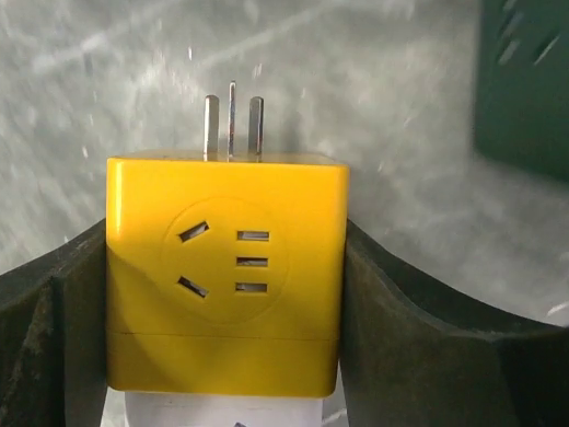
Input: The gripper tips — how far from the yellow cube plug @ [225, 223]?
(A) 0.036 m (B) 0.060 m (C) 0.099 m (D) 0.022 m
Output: A
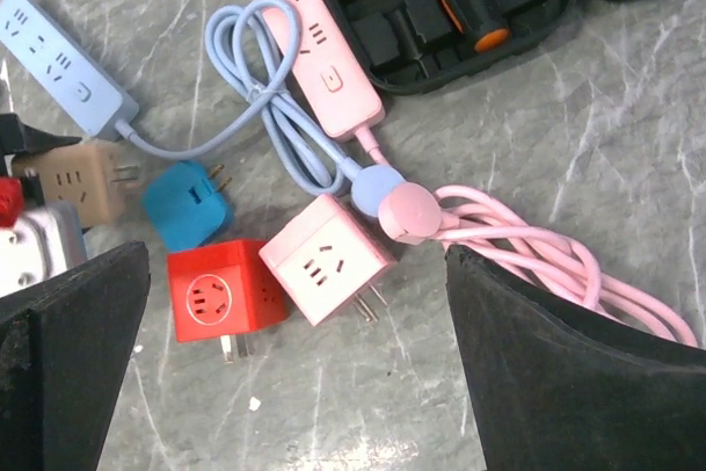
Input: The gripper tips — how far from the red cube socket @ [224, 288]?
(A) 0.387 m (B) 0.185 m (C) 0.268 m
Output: B
